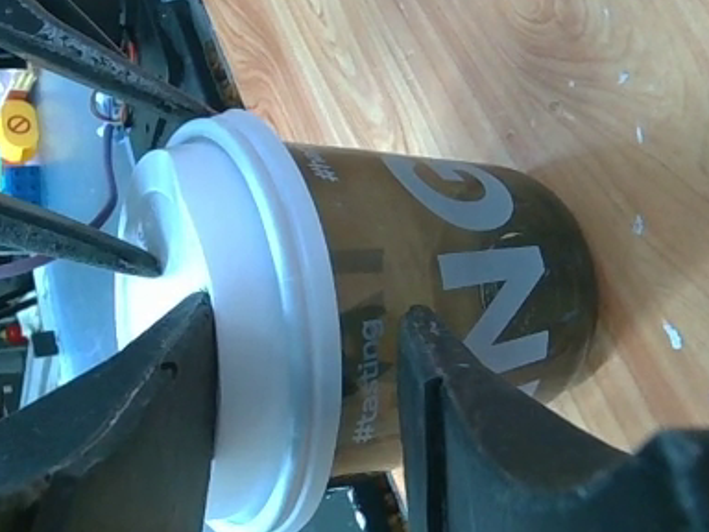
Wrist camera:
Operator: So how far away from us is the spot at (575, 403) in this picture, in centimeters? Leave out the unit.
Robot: 21.0
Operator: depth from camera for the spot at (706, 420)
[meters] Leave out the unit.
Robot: 0.177
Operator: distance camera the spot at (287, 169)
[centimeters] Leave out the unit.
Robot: 14.5
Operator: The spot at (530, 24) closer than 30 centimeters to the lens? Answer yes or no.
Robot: Yes
